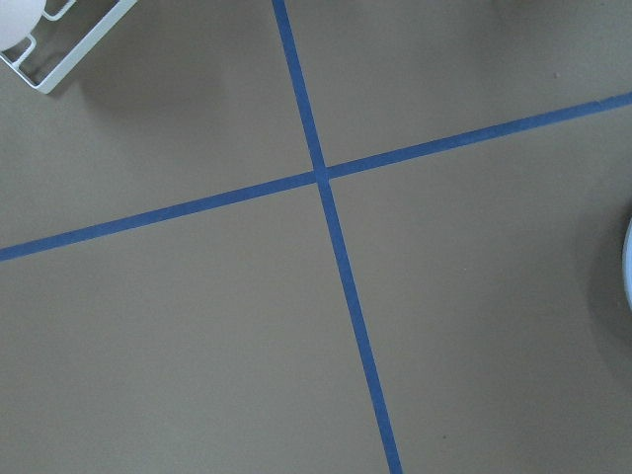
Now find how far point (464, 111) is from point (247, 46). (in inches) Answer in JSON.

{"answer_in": 7.6}

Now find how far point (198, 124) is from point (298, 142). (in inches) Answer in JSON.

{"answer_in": 3.4}

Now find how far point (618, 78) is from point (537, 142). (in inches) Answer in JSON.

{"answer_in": 3.4}

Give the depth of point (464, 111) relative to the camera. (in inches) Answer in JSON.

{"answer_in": 15.1}

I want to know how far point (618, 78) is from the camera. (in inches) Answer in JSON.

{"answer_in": 14.9}

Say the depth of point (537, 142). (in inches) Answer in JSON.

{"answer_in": 14.9}

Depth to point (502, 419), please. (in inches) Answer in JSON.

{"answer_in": 14.7}

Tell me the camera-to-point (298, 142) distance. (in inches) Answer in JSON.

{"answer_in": 15.3}

